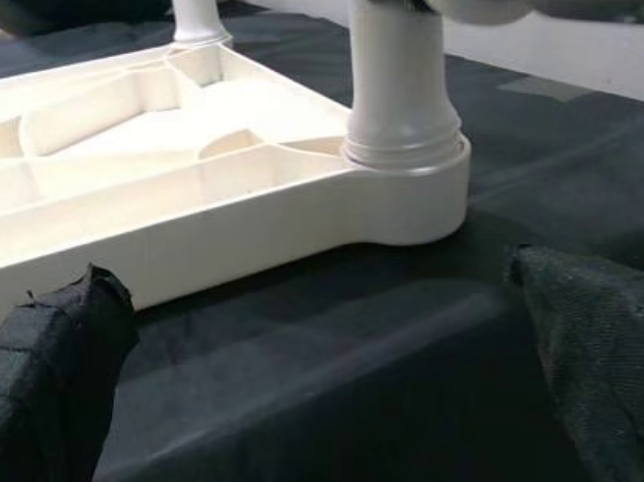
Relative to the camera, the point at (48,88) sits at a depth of 46 cm.
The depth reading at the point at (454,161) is 26 cm.
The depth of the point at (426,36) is 24 cm.
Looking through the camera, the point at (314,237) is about 25 cm away.
